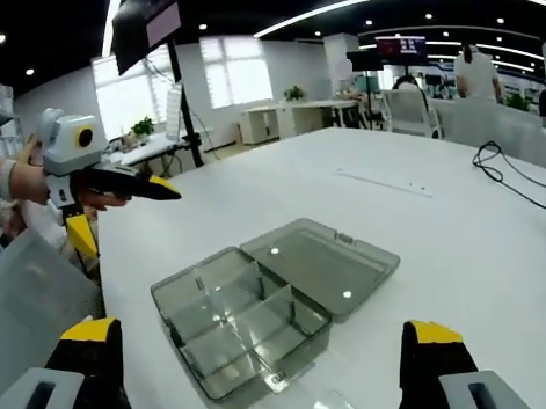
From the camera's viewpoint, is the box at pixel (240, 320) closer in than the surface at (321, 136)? Yes.
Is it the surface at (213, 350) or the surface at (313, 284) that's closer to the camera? Looking at the surface at (213, 350) and the surface at (313, 284), the camera sits closer to the surface at (213, 350).
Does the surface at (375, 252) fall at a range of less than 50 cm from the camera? Yes.
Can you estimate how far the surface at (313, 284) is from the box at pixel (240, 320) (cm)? The 3D distance between the box at pixel (240, 320) and the surface at (313, 284) comes to 9.1 cm.
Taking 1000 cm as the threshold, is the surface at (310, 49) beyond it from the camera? No.
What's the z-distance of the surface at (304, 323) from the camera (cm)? In camera coordinates, the surface at (304, 323) has a depth of 21.5 cm.
